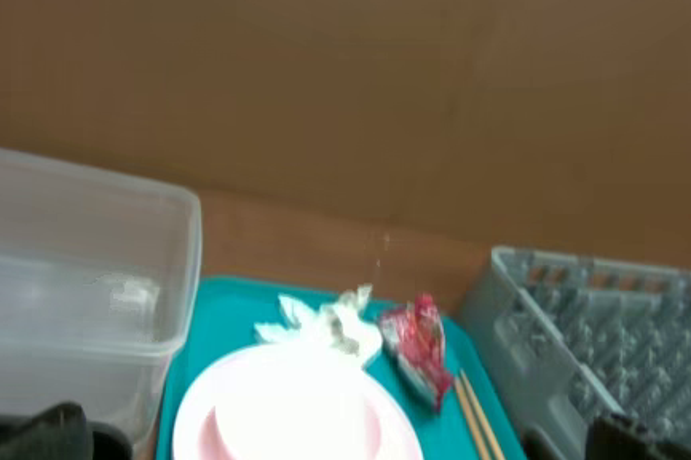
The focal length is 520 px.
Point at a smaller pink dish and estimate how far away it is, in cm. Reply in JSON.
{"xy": [297, 456], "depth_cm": 34.3}
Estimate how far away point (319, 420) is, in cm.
37.3
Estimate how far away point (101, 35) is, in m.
0.539
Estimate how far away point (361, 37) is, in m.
0.583
